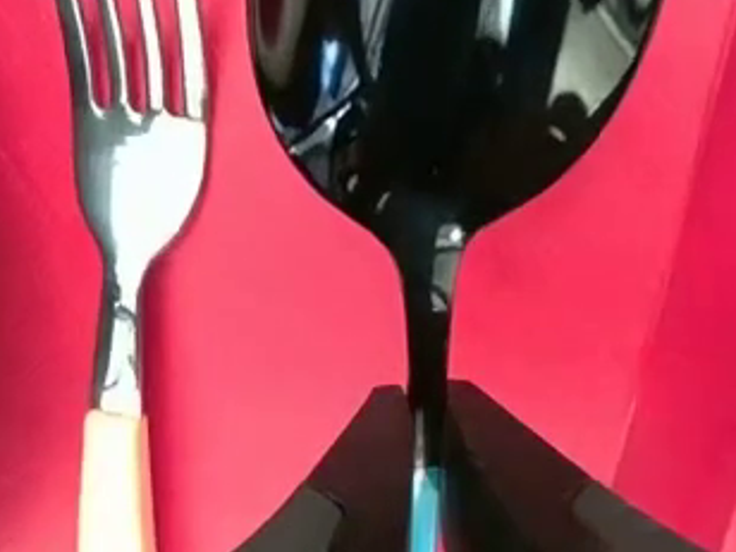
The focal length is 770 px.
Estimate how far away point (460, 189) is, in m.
0.085
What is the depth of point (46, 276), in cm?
13.3
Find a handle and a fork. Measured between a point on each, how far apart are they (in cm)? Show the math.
Handle: at (118, 534), depth ~ 13.3 cm
Fork: at (137, 149), depth ~ 11.9 cm
Difference across the image ~ 6.5 cm
Depth difference = 13.3 - 11.9 = 1.4 cm
Straight-line distance = sqrt(difference across the image**2 + depth difference**2) = sqrt(6.5**2 + 1.4**2) = 6.6 cm
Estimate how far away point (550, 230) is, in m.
0.109
